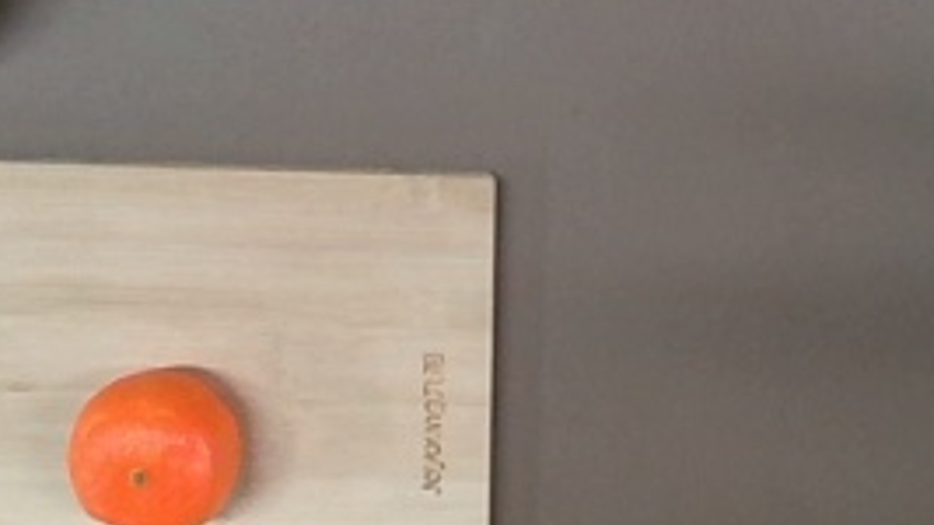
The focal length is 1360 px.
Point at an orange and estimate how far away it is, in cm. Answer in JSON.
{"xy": [155, 456], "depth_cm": 58.7}
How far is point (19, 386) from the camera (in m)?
0.642
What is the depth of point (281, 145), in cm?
63.0
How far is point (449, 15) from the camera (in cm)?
61.9
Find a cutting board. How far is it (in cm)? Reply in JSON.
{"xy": [323, 295], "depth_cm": 63.2}
